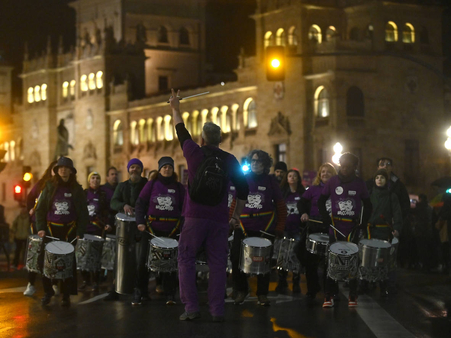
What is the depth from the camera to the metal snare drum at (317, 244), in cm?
1362.5
